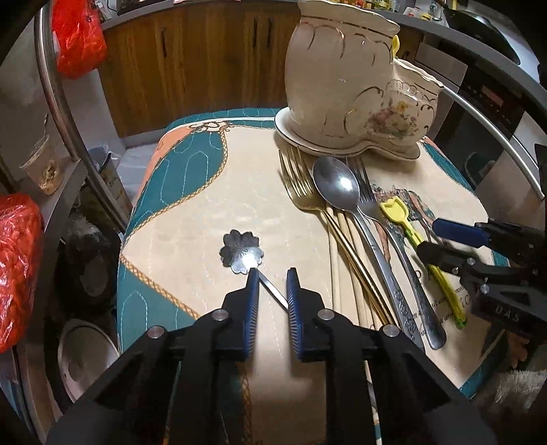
> Let me know the depth of the small flower-shaped spoon at pixel x=242, y=252.
0.139 metres
> So which is further, the gold fork at pixel x=297, y=181 or the cream ceramic utensil holder at pixel x=345, y=79?
the gold fork
> How far from the camera would you say the steel spoon at pixel x=337, y=185 is?
0.158 metres
> From where this photo was taken, how far away is point x=381, y=363?
0.056 metres
> How far is the yellow plastic spoon at pixel x=397, y=211 from me, looking through this camera?
0.168 metres
> What distance separates point x=177, y=305 from the camera?
0.112 metres
> closer to camera: point x=156, y=257 or point x=432, y=220?
point x=156, y=257
> how much further is point x=424, y=107 than point x=334, y=333 from the cam
0.071 metres
